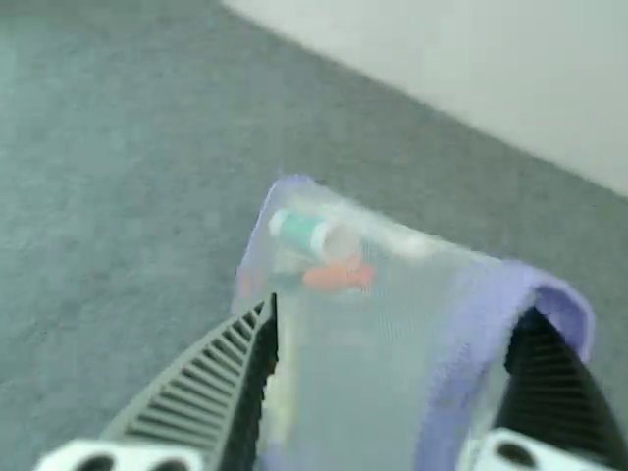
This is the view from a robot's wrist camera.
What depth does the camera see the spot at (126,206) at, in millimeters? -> 310
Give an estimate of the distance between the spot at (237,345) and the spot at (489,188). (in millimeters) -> 398
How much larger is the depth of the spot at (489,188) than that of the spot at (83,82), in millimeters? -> 113
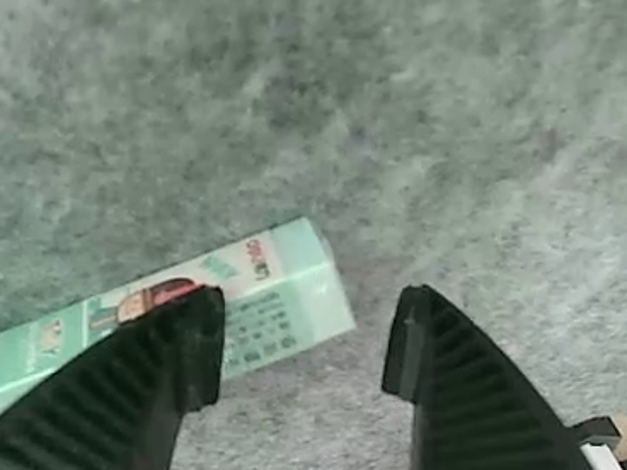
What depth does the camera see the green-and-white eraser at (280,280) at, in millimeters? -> 118
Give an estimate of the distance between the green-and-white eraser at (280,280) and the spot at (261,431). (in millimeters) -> 64
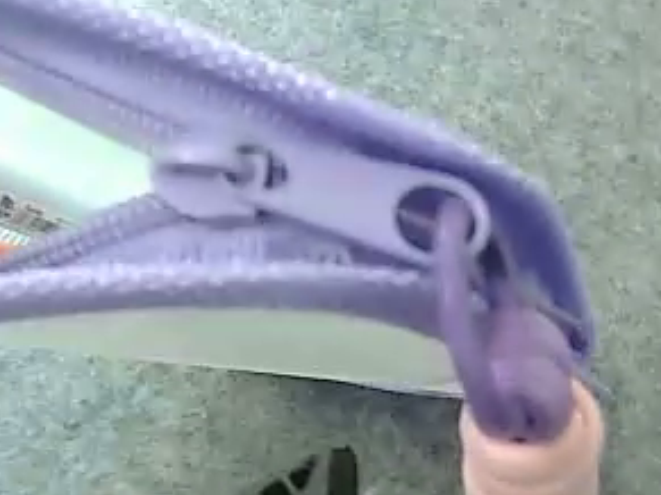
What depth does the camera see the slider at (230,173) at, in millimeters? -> 115
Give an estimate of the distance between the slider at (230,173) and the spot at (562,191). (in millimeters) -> 234
